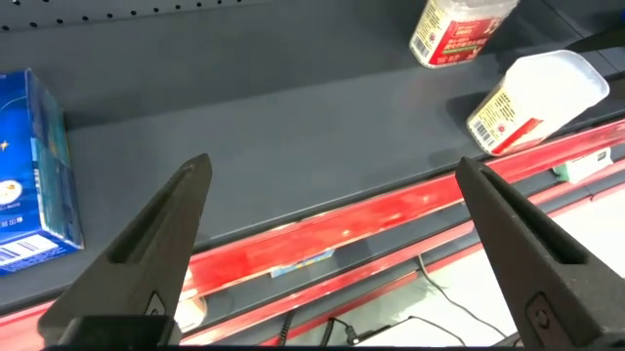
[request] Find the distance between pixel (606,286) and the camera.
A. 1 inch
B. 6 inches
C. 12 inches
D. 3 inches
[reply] D
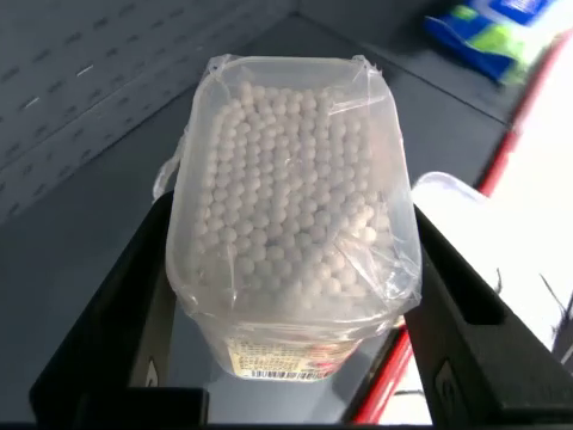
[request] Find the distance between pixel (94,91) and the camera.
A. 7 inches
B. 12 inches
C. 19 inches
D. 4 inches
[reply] B
